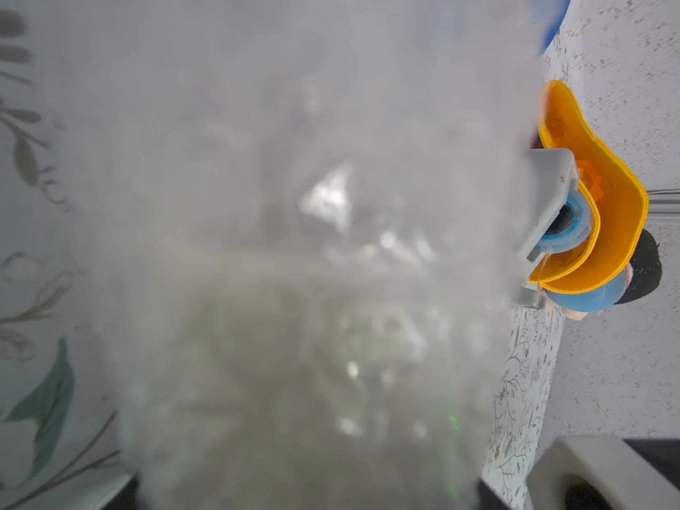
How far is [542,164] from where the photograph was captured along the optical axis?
21.9cm

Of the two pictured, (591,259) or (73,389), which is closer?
(73,389)

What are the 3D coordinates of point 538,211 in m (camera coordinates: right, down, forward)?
(0.135, -0.028, 0.210)

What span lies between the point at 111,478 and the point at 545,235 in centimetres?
26.8

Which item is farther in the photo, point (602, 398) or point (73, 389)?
point (602, 398)

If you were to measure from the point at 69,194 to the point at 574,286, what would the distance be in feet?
1.240

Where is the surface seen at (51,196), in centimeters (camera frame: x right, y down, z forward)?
(-6.9, -1.3, 6.2)

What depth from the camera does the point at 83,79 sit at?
6.3cm

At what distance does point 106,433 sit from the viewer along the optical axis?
0.246 ft

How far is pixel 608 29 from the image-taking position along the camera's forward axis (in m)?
0.359

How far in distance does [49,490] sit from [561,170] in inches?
11.40

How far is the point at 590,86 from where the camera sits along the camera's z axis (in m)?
0.418

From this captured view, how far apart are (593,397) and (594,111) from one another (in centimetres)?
47.0

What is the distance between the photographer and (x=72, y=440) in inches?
2.74

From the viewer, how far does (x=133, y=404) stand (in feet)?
0.258

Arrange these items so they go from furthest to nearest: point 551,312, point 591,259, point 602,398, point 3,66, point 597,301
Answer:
point 602,398 > point 551,312 > point 597,301 > point 591,259 > point 3,66

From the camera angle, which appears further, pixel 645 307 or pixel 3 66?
pixel 645 307

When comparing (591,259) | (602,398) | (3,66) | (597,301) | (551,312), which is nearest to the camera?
(3,66)

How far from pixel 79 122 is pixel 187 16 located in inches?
1.69

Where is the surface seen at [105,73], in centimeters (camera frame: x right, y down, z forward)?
(-5.9, -4.3, 6.6)

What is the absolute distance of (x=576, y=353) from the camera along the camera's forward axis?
2.008 ft

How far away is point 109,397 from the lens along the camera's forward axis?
0.075 metres

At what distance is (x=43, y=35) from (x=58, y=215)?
0.125 feet
